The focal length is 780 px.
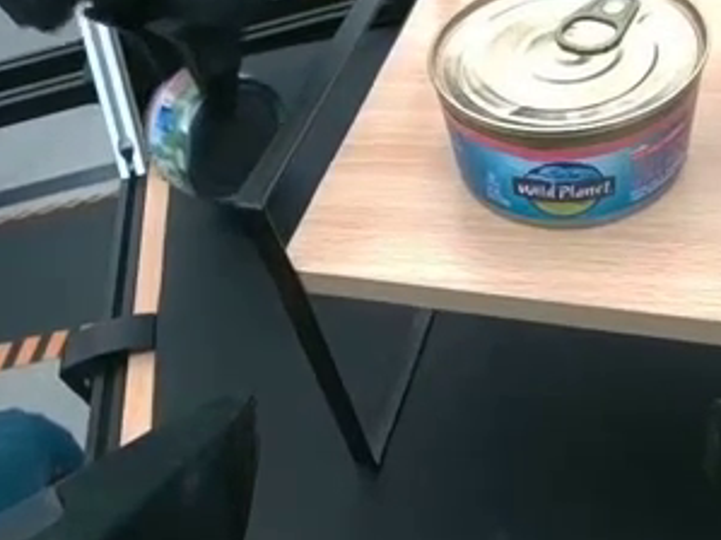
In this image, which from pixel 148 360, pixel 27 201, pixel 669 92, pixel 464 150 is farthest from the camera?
pixel 27 201

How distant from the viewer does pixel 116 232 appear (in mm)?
542

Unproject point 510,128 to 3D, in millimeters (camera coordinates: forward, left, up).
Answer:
(224, -43, 41)

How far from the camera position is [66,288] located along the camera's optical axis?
5.940 ft

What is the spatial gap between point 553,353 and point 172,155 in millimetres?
251

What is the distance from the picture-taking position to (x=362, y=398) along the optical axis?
0.399m

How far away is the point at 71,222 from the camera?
1975mm

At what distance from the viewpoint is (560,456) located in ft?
1.163

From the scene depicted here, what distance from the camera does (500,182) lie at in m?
0.245

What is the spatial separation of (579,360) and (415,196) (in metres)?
0.160

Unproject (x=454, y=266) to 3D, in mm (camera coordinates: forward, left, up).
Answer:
(250, -31, 1)

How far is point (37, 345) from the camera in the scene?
1.714 metres

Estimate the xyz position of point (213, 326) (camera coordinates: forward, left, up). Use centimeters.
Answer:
(45.9, 8.4, -3.3)

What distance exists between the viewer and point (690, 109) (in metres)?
0.231

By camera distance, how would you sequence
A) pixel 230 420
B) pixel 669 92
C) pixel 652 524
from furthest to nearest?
1. pixel 652 524
2. pixel 669 92
3. pixel 230 420

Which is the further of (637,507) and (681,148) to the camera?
(637,507)

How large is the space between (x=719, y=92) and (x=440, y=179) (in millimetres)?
105

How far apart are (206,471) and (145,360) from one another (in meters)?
0.386

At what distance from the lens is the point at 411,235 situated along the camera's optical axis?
0.863 feet

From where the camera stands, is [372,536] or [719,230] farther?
[372,536]

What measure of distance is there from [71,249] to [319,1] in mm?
1418

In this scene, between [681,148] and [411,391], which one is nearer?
[681,148]

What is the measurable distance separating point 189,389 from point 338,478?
108 millimetres
